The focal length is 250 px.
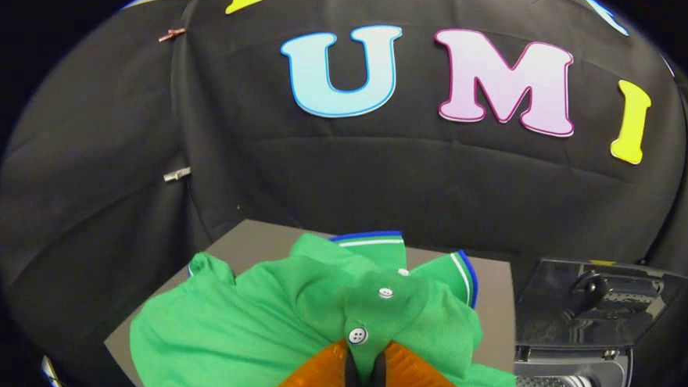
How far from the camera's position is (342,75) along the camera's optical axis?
604 millimetres

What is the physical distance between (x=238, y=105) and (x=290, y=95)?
0.627ft

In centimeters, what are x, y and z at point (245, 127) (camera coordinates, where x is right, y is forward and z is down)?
(-32.2, 75.1, -25.7)

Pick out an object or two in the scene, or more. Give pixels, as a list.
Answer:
- green polo shirt (252, 327)

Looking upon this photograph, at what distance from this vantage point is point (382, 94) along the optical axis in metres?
0.60

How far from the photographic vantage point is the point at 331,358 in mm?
102

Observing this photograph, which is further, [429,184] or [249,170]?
[249,170]

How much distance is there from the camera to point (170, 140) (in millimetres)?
707

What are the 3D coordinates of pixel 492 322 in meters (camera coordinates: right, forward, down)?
(0.127, 0.161, 0.124)

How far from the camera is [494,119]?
0.53 metres

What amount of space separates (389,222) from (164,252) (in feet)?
2.72

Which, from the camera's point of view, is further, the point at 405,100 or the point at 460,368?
the point at 405,100

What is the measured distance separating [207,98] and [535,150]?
103.1 centimetres

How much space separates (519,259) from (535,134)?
0.48 meters

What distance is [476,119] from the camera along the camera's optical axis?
21.78 inches

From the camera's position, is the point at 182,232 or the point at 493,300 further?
the point at 182,232

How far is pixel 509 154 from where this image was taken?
1.823 ft

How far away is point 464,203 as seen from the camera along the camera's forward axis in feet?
2.18
